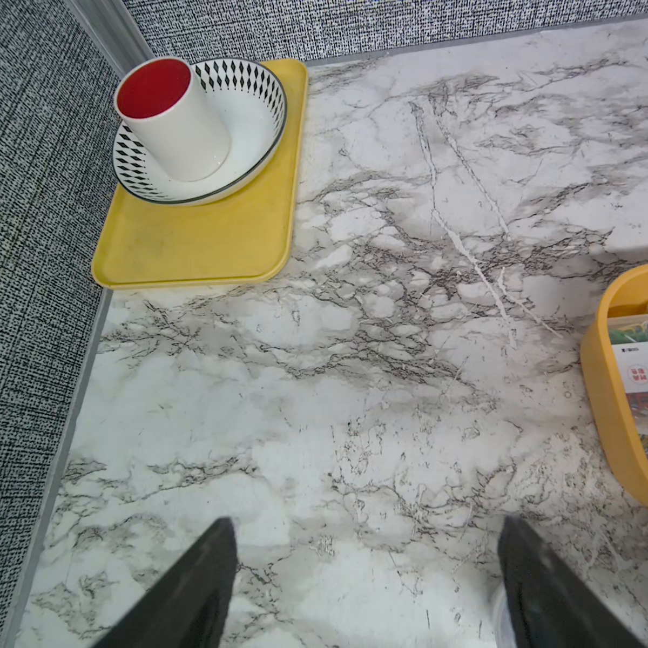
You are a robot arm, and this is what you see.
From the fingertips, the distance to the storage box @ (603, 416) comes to 0.231 meters.
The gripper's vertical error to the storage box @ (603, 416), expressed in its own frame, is 0.076 meters down.
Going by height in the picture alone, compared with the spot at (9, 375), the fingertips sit lower.
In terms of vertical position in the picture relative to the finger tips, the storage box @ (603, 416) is further up.
